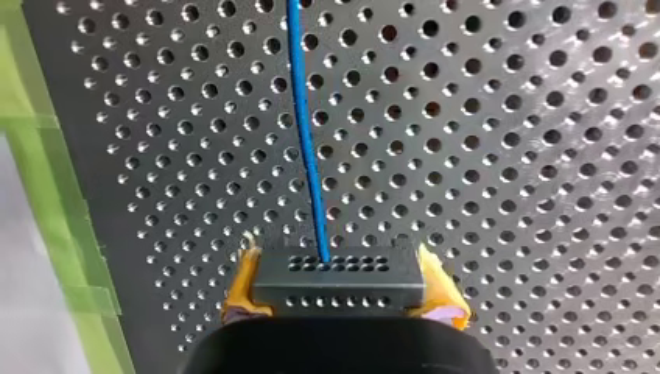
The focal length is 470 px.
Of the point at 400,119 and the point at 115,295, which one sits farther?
the point at 115,295

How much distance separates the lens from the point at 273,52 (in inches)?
9.83

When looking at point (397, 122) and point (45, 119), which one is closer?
point (397, 122)

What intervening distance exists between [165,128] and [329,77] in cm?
10.2

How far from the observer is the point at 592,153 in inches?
9.80

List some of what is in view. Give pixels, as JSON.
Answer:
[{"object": "cable", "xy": [307, 147]}, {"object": "connector", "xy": [338, 279]}]

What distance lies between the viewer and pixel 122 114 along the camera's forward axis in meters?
0.275

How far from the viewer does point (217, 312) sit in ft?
1.104

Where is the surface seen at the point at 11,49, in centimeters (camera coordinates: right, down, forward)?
(-18.2, -8.6, 26.6)

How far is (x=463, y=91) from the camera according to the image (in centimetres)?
24.3

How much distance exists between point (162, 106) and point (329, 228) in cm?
12.1

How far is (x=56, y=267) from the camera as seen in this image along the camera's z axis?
338 millimetres

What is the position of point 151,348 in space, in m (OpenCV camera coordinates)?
(-0.139, 0.114, 0.363)

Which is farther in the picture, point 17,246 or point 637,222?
point 17,246

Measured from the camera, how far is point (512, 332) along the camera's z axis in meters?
0.309

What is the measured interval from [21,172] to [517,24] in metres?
0.308

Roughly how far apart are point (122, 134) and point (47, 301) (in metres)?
0.165

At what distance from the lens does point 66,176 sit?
300mm
